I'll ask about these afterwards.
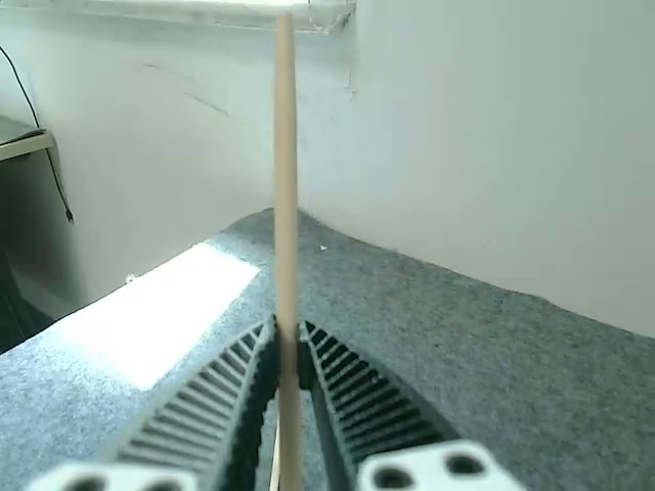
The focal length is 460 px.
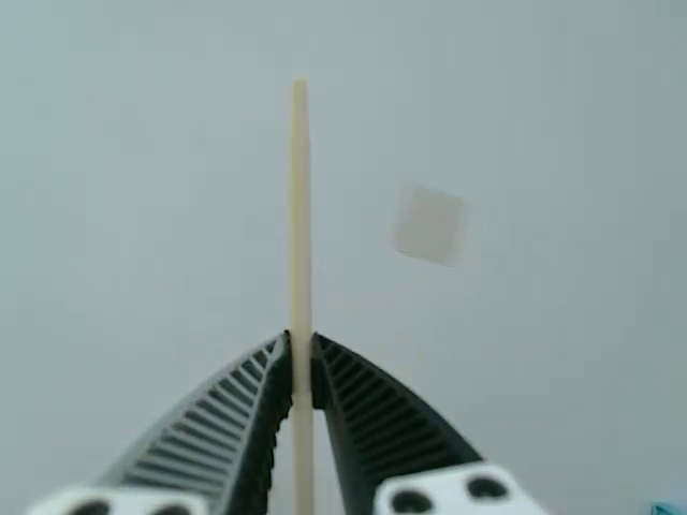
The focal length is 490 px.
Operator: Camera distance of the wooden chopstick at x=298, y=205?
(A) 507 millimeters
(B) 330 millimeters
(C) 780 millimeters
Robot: (B) 330 millimeters
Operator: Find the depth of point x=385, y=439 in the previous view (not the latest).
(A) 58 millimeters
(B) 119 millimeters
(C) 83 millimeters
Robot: (C) 83 millimeters
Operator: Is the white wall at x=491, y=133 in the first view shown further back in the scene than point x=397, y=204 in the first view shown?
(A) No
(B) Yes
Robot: (A) No
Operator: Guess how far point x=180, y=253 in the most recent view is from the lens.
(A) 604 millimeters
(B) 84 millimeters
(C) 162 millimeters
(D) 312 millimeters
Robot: (D) 312 millimeters
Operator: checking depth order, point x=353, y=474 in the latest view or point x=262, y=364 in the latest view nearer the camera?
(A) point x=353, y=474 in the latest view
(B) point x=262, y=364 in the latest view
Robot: (A) point x=353, y=474 in the latest view
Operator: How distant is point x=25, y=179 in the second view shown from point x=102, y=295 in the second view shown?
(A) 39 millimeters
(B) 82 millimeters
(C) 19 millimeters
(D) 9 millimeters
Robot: (B) 82 millimeters
